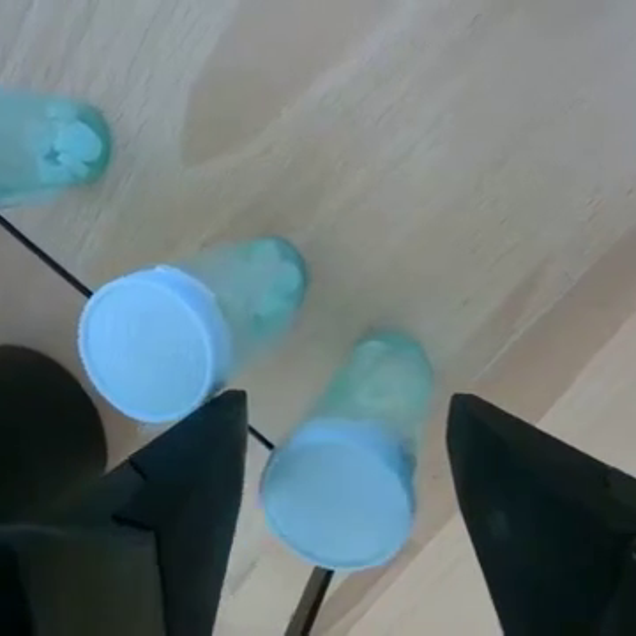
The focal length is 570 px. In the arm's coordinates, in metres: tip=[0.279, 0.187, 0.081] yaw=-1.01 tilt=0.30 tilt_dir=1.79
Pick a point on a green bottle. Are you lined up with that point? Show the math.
Green bottle: at (336, 481)
Spot straight below the gripper: (351, 422)
Offset right in the picture: about 0.002 m
Offset up in the picture: about -0.001 m
Picture right, in the arm's axes = (cos(yaw), sin(yaw)) = (cos(-1.01), sin(-1.01)) = (0.532, -0.847)
Picture up, in the arm's axes = (-sin(yaw), cos(yaw)) = (0.847, 0.532)
Move = offset right * picture right + offset up * picture up = 0.002 * (0.532, -0.847) + (-0.001) * (0.847, 0.532) = (0.000, -0.002) m
Goal = tip + move = (0.279, 0.187) + (0.000, -0.002) = (0.279, 0.185) m
Distance to move = sqrt(0.000^2 + (-0.002)^2) = 0.002 m
Lined up (within 0.02 m)? 0.002 < 0.02, so yes
